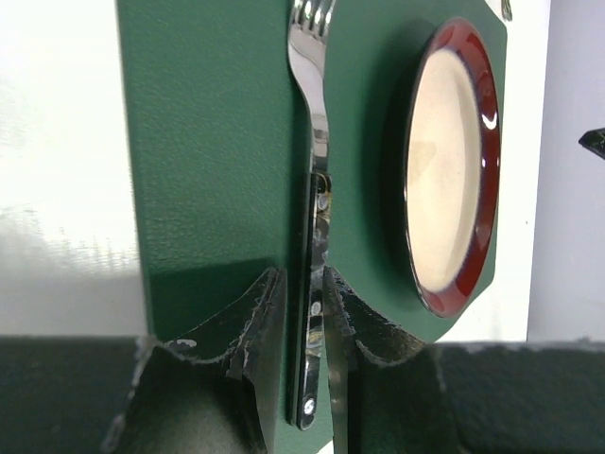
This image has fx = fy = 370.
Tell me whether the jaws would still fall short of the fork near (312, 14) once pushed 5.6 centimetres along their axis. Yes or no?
yes

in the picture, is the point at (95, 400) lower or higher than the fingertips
lower

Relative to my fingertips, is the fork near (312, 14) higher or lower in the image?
higher

